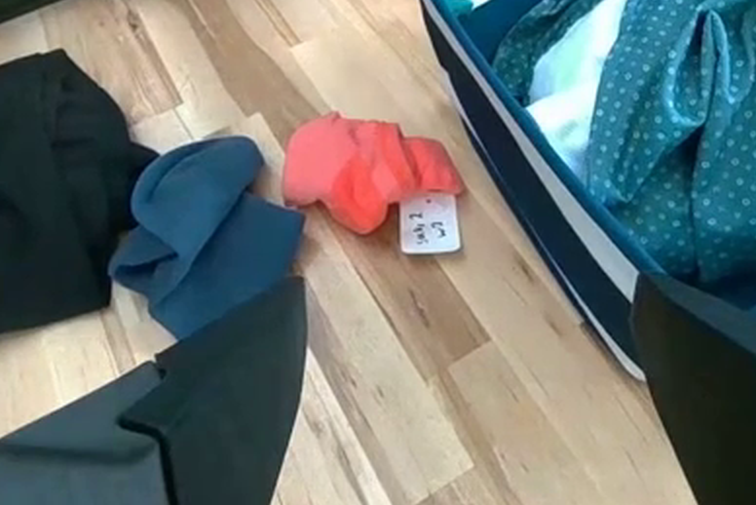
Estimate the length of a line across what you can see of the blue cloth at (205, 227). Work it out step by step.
True span ≈ 9.5 cm
Endpoints: (116, 283), (257, 195)
Span in pixels = √((257 - 116)² + (283 - 195)²) = 166 px
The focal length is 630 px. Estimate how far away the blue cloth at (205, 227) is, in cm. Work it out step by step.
Distance from the camera = focal length · true span / span in pixels = 630 · 9.5 / 166 = 36.1 cm
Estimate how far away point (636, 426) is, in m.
0.318
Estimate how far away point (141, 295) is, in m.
0.382
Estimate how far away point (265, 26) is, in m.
0.516
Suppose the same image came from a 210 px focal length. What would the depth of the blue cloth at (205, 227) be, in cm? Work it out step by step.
Distance from the camera = focal length · true span / span in pixels = 210 · 9.5 / 166 = 12.0 cm
